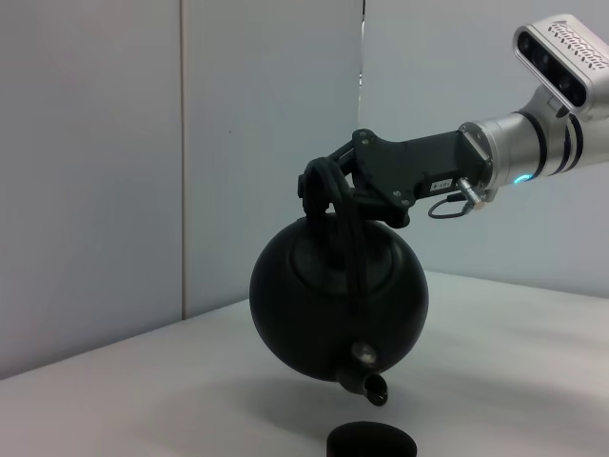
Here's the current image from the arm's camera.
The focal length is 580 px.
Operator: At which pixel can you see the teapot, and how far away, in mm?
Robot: (334, 289), 355 mm
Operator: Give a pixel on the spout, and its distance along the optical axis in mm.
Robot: (374, 386), 353 mm
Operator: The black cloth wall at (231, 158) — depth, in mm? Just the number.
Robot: No black cloth wall in view
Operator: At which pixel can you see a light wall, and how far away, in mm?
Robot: (114, 142), 534 mm
